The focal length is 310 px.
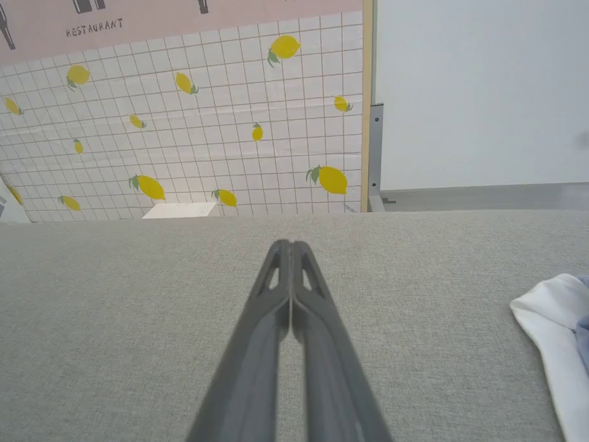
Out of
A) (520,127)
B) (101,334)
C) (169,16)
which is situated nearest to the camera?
(101,334)

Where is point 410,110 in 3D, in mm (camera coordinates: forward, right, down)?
(976, 356, -337)

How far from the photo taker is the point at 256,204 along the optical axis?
1.002 m

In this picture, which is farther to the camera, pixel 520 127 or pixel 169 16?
pixel 520 127

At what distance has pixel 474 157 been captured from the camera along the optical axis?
3.359ft

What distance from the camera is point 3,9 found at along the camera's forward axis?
78.2cm

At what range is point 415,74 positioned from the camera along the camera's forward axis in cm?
92.5

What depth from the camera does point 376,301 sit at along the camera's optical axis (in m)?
0.278

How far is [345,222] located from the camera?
40.9 centimetres

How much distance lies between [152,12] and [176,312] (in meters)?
0.809

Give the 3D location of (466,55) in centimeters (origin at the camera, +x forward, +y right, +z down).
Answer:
(88.4, 48.0, -46.0)

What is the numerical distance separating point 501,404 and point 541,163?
42.56 inches

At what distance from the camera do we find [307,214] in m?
0.445

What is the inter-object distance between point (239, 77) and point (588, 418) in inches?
33.98

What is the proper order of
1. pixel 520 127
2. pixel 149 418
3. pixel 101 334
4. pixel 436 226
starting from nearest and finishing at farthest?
pixel 149 418
pixel 101 334
pixel 436 226
pixel 520 127

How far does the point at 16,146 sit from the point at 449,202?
149.7 cm

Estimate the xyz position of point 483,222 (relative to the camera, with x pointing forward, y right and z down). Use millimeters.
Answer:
(384, 226, 2)

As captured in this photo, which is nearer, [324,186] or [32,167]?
[324,186]

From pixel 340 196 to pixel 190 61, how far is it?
556 millimetres

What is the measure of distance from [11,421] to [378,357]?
0.267 m

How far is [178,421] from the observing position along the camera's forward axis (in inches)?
7.91

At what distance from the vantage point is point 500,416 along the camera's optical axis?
0.190 m

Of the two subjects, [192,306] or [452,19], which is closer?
[192,306]
